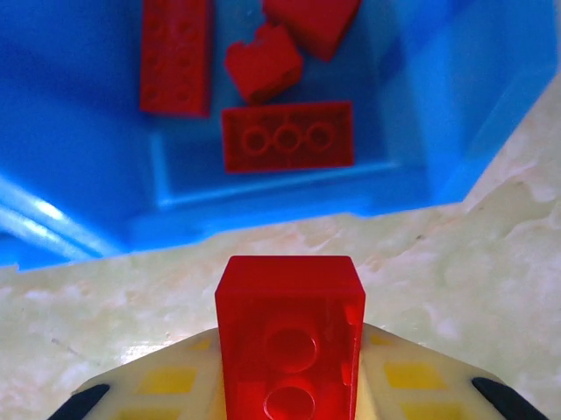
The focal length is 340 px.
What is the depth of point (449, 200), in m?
0.136
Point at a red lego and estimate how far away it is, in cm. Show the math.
Position in the image: (291, 311)
Endpoints: (220, 338), (360, 338)
Apparent size = 360 - 220 = 140 px
Real size ~ 3.0 cm
Distance = focal length * real size / apparent size = 340 * 3.0 / 140 = 7.3 cm
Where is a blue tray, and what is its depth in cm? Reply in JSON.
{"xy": [103, 178], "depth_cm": 13.3}
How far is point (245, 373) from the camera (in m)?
0.075
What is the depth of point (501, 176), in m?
0.189
